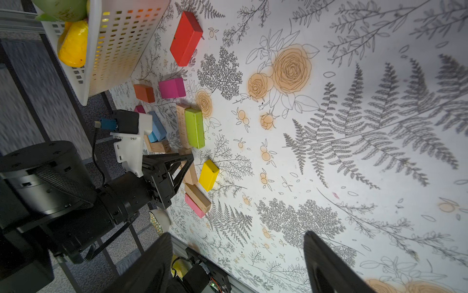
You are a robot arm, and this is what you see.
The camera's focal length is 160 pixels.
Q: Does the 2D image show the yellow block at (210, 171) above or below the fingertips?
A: In the 2D image, the yellow block at (210, 171) is above the fingertips.
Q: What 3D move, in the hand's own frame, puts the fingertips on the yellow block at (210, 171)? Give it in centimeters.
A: Move the gripper 4.7 cm left, 7.6 cm down and 17.8 cm forward.
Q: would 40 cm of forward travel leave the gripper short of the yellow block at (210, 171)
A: No.
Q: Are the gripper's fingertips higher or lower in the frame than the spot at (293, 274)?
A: In the frame, the gripper's fingertips appear higher than the spot at (293, 274).
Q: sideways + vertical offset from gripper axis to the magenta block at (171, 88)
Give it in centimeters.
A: Move 11.4 cm left and 4.8 cm up.
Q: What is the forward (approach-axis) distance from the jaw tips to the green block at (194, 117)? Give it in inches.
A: About 7.8 in, forward only.
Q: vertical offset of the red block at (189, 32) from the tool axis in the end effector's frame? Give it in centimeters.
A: The gripper's vertical error to the red block at (189, 32), expressed in its own frame, is 11.8 cm up.
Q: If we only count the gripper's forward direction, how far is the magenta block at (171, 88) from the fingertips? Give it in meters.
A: 0.231 m along the approach axis.
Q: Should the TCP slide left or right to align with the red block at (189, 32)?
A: Pretty sure it's left.
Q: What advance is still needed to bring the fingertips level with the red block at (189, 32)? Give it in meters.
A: Looks like 0.191 m.
